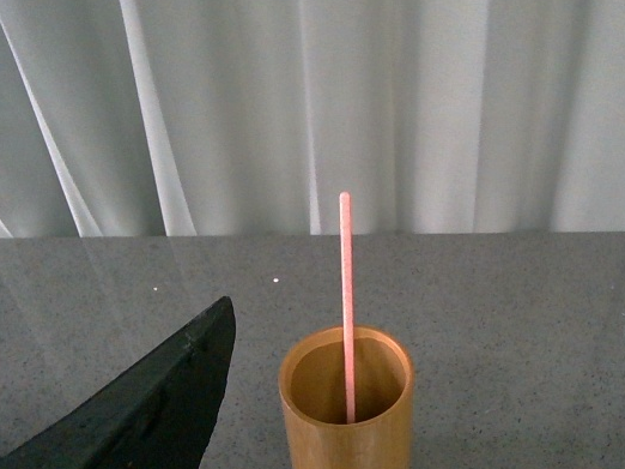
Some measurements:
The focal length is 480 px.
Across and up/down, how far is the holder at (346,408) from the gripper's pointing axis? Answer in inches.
1.3 inches left and 8.8 inches down.
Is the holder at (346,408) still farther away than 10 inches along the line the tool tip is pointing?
Nope.
